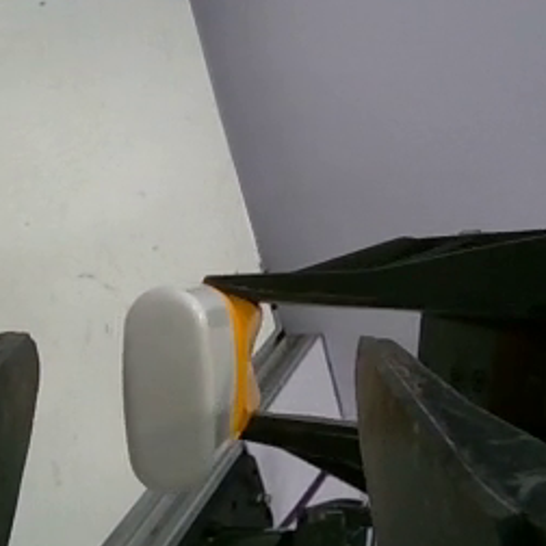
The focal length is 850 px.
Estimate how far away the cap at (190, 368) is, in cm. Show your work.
Real size ≈ 4.3 cm
Endpoints: (187, 489), (193, 285)
Size in pixels = √((193 - 187)² + (489 - 285)²) = 204 px
Distance from the camera = focal length · real size / size in pixels = 850 · 4.3 / 204 = 17.9 cm
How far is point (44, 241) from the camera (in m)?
0.474
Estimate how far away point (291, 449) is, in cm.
21.1
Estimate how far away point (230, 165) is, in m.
0.701
